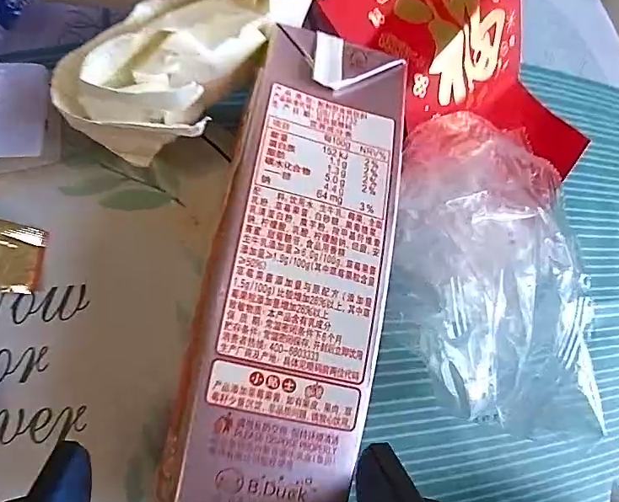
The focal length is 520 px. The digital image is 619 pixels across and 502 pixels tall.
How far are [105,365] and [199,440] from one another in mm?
57

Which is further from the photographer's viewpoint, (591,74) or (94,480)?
(591,74)

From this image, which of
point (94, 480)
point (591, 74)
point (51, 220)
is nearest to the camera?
point (94, 480)

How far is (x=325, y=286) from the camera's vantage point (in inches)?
4.71

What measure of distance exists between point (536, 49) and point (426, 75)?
12.1cm

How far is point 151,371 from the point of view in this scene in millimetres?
151

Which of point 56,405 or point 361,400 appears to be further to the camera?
point 56,405

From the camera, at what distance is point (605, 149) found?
231mm

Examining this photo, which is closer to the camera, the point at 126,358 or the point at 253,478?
the point at 253,478

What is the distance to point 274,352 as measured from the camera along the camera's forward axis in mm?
114

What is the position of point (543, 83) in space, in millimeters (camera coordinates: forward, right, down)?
(233, 119, -86)

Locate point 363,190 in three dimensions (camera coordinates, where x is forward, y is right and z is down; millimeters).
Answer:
(129, 14, -15)

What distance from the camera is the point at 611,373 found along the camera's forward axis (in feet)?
0.626

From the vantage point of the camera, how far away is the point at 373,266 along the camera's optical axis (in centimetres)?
12.3

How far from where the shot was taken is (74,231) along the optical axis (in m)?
0.159

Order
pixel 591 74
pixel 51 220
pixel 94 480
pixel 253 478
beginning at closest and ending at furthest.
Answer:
pixel 253 478 → pixel 94 480 → pixel 51 220 → pixel 591 74

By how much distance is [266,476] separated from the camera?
4.16 inches

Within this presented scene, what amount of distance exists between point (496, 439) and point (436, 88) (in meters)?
0.123

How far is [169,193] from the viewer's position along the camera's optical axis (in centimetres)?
17.0

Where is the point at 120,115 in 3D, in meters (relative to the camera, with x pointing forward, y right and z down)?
(0.137, -0.052, -0.040)

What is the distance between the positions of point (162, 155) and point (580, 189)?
0.180 meters

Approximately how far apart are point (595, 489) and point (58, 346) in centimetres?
21.1
